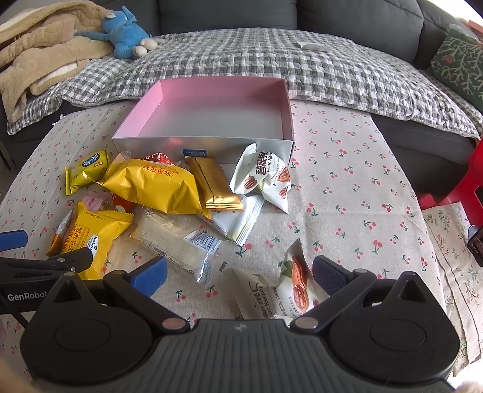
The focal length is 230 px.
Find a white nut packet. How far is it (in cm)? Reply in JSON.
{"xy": [262, 171], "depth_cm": 22.5}
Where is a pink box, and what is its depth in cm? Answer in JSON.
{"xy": [217, 115], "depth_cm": 36.8}
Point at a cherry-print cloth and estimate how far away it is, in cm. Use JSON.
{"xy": [354, 210], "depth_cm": 24.9}
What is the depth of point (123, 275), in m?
0.086
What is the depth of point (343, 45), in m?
0.550
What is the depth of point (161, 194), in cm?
20.9
